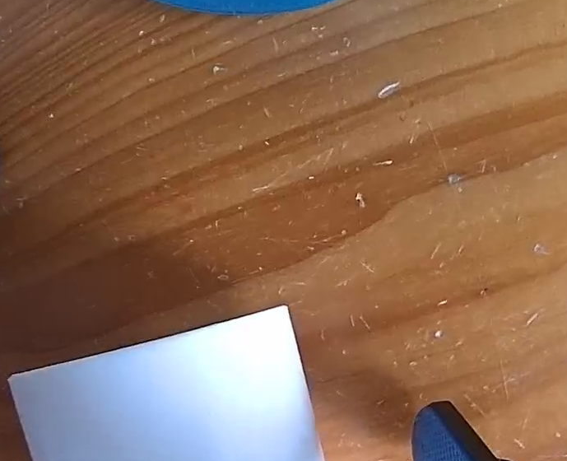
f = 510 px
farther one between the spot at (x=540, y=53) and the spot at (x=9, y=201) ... the spot at (x=9, y=201)
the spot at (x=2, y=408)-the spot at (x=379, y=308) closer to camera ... the spot at (x=379, y=308)
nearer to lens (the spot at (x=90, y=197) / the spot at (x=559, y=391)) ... the spot at (x=559, y=391)
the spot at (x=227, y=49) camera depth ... 14 cm
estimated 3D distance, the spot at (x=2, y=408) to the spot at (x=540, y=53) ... 20 cm
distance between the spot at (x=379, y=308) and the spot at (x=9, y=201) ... 13 cm
